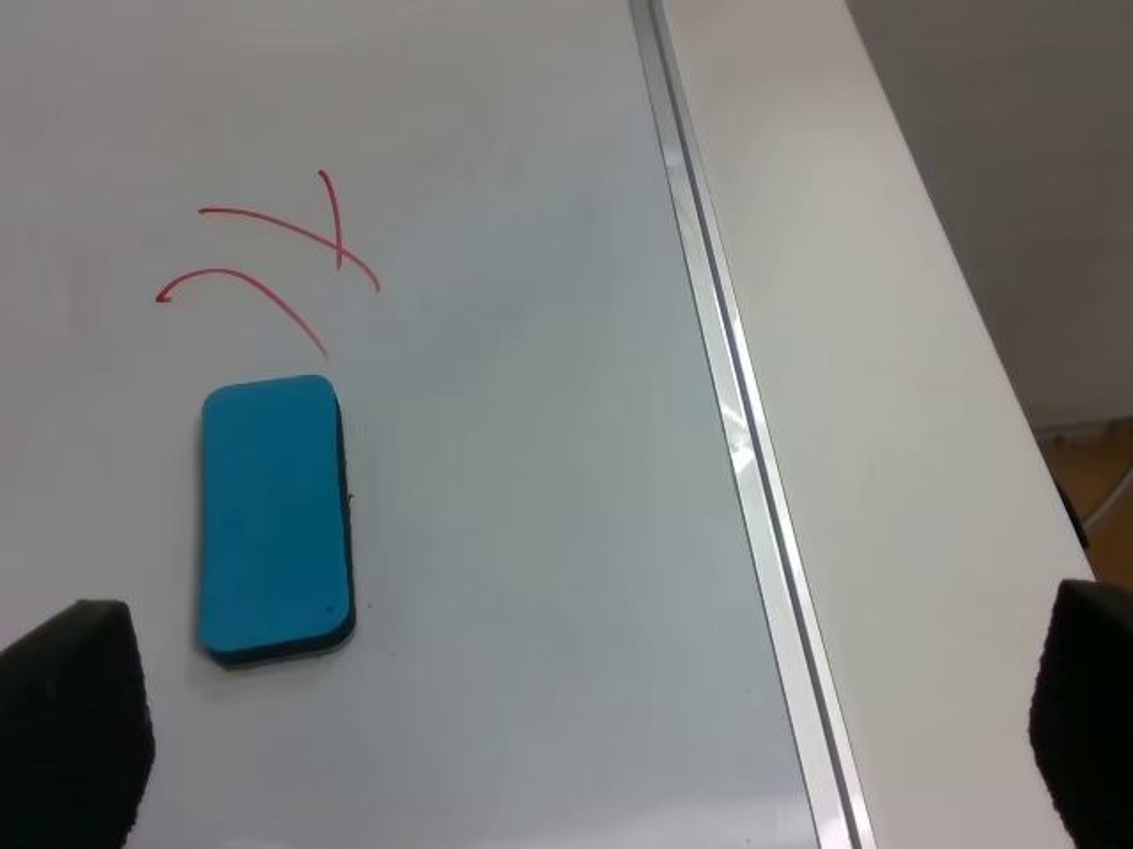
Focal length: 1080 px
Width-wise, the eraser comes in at 5.4 centimetres.
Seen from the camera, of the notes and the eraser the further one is the notes.
